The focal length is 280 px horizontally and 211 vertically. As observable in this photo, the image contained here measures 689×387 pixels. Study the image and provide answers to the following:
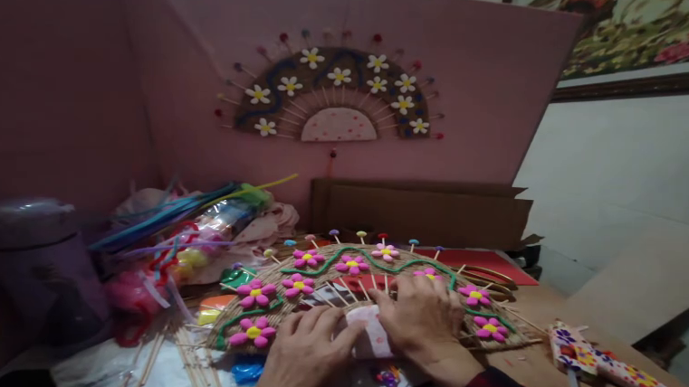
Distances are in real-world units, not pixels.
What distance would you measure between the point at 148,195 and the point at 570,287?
1.854m

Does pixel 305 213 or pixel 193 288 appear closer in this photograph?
pixel 193 288

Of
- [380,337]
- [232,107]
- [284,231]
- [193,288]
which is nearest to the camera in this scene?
[380,337]

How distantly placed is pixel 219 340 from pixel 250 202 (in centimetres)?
29.3

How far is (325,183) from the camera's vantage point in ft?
2.007

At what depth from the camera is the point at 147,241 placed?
382 mm

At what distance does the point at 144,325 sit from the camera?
323 millimetres

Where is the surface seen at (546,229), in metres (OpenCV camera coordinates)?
(1.132, 0.276, 1.581)

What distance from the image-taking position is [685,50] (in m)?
1.102

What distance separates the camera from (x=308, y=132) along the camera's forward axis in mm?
557

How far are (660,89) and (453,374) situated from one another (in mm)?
1571

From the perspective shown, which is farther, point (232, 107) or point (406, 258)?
point (232, 107)

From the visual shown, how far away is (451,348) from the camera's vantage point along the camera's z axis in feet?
0.834

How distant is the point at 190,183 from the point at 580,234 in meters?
1.789

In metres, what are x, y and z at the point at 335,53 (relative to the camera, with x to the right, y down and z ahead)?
(-0.015, -0.310, 0.514)

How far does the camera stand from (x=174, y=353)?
0.299 meters

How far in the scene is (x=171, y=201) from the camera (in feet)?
1.504

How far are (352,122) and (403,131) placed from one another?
0.107 meters

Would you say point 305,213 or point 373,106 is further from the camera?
point 305,213

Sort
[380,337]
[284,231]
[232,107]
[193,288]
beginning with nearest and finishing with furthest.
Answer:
[380,337] < [193,288] < [232,107] < [284,231]

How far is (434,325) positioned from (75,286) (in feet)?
1.218

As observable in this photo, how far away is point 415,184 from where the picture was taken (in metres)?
0.652

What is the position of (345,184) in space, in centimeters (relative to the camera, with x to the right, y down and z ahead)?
(0.3, -2.4, 62.7)
